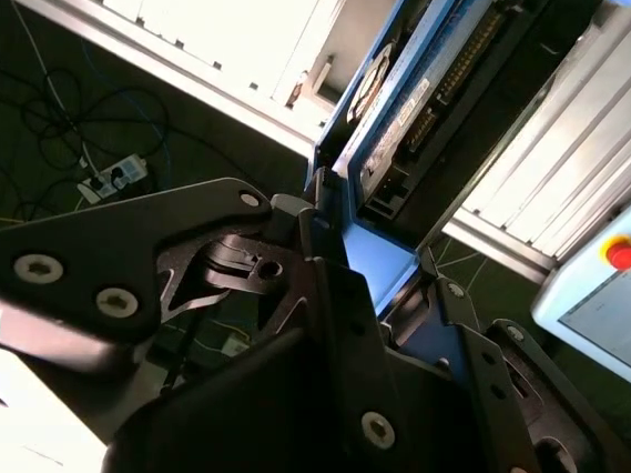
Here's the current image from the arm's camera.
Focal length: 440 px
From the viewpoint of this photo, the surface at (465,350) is 95 mm away.
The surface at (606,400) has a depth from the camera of 1743 mm.
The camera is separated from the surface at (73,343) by 64 mm.
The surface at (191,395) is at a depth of 64 mm.
